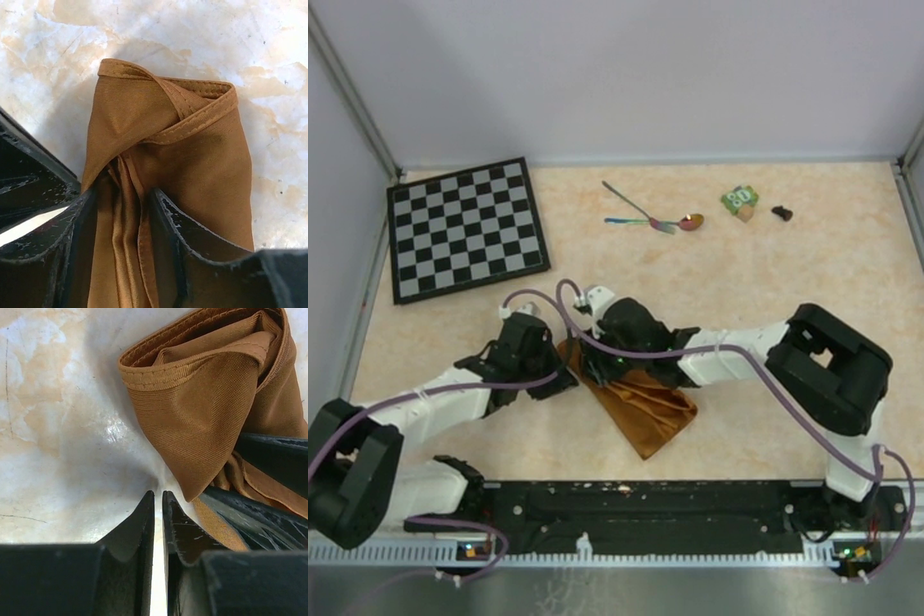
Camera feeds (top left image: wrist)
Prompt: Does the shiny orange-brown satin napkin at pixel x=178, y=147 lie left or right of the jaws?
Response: right

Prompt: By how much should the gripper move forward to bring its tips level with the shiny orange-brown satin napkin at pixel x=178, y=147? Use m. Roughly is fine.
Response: approximately 0.01 metres

